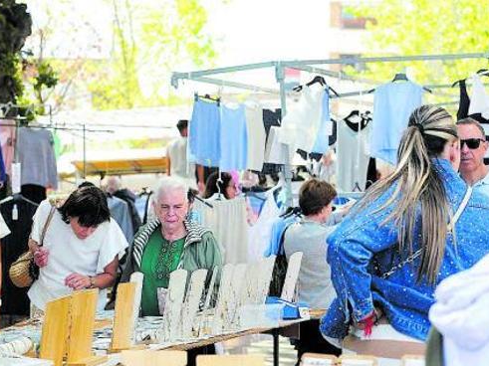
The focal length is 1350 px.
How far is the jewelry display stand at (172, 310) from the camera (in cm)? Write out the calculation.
Edge pixels: (177, 269), (169, 342)
Real span ≈ 34.1 cm
Apparent span = sqrt((177 - 169)^2 + (342 - 269)^2) = 73 px
Distance = focal length * real span / apparent span = 1350 * 34.1 / 73 = 630.6 cm
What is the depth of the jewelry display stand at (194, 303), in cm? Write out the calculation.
Edge pixels: (199, 269), (187, 338)
Real span ≈ 33.2 cm
Apparent span = sqrt((199 - 187)^2 + (338 - 269)^2) = 70 px
Distance = focal length * real span / apparent span = 1350 * 33.2 / 70 = 640.3 cm
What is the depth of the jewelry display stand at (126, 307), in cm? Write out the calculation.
Edge pixels: (132, 273), (123, 350)
Real span ≈ 33.4 cm
Apparent span = sqrt((132 - 123)^2 + (350 - 273)^2) = 78 px
Distance = focal length * real span / apparent span = 1350 * 33.4 / 78 = 578.1 cm
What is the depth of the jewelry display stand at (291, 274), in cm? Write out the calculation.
Edge pixels: (297, 251), (287, 302)
Real span ≈ 28.9 cm
Apparent span = sqrt((297 - 287)^2 + (302 - 251)^2) = 52 px
Distance = focal length * real span / apparent span = 1350 * 28.9 / 52 = 750.3 cm
